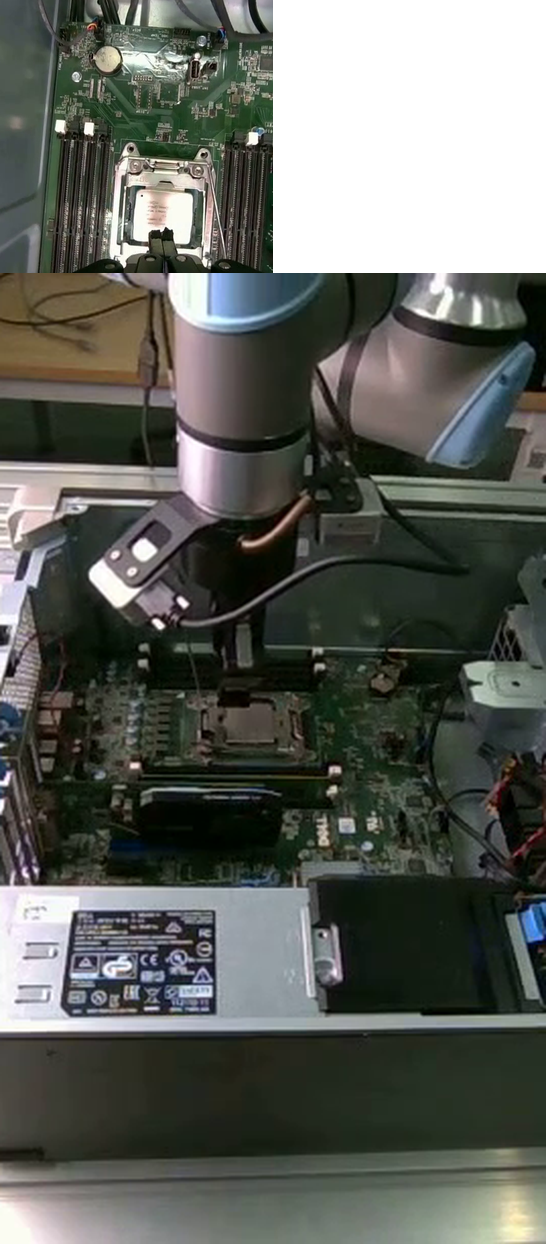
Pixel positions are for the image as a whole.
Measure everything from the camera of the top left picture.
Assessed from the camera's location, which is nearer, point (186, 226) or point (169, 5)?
point (186, 226)

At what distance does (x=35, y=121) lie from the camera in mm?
171

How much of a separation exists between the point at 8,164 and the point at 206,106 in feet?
0.461

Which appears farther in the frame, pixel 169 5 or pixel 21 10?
pixel 169 5

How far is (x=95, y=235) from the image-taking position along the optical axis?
18.5cm

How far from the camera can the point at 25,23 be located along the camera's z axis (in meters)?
0.147

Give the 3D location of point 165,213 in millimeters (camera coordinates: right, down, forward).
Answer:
(21, 56, 176)

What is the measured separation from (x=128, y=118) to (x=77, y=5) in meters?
0.108

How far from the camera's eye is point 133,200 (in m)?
0.182

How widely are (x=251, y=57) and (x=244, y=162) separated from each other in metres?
0.082

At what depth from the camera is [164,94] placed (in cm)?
18.8

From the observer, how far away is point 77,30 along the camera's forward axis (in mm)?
192

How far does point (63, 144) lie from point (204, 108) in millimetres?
110

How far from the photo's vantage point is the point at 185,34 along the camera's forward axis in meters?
0.185

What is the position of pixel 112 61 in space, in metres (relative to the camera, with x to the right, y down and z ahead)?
(-0.018, -0.056, 0.184)

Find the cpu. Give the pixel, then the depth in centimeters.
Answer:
(162, 211), 17.6 centimeters

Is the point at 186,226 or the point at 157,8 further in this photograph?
the point at 157,8

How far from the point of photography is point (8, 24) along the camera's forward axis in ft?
0.426
